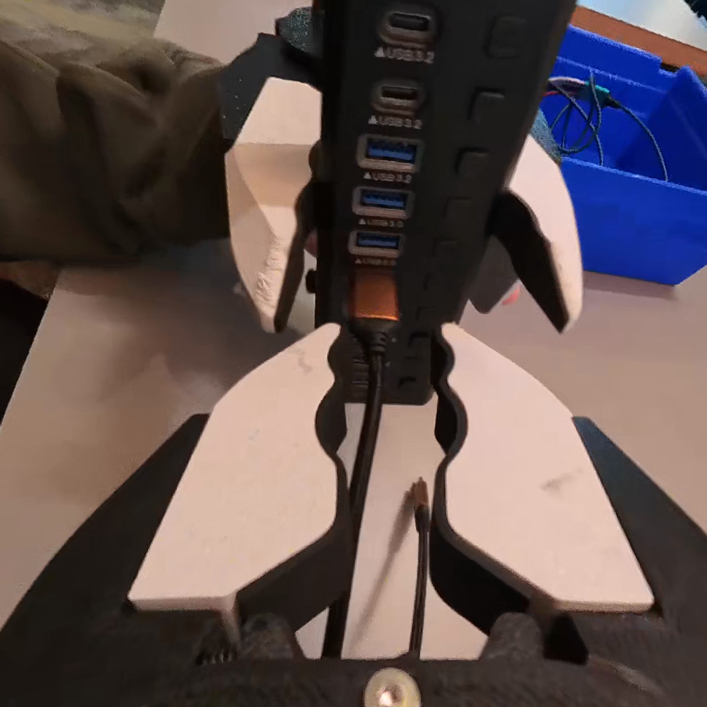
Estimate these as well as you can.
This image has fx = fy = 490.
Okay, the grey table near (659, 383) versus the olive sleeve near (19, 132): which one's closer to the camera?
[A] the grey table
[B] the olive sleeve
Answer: [B]
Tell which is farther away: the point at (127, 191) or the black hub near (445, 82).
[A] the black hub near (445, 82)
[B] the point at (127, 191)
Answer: [B]
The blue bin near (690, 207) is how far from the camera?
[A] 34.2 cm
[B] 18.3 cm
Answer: [A]
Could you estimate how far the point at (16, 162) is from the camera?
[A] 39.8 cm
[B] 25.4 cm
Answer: [B]
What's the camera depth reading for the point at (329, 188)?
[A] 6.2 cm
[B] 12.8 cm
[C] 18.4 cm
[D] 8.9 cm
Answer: [B]
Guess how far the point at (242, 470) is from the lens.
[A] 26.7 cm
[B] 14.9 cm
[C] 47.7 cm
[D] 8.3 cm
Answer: [D]
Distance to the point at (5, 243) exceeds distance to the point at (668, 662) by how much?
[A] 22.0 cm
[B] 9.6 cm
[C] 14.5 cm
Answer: [A]
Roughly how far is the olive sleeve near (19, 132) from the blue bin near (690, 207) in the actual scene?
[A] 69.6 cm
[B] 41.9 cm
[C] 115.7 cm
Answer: [B]
